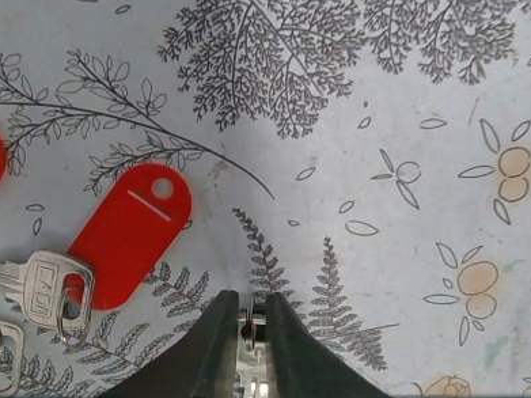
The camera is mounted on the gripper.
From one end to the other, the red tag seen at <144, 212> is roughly 39 mm.
